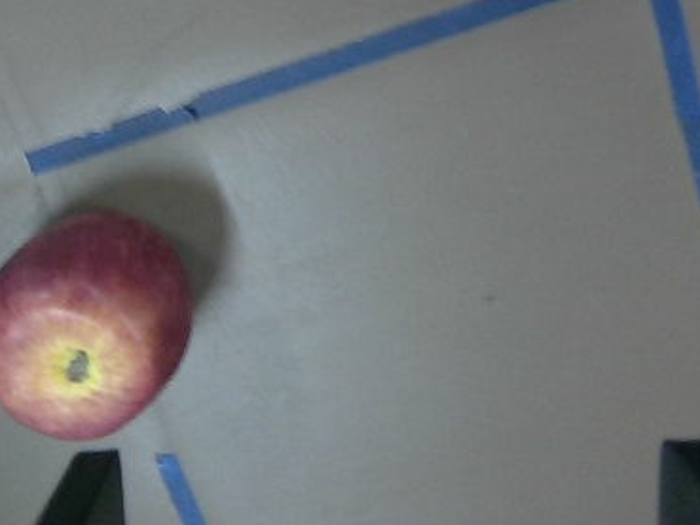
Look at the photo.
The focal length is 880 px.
[INFO] the red apple at pixel (82, 321) separation from fingertips: 16.2 cm
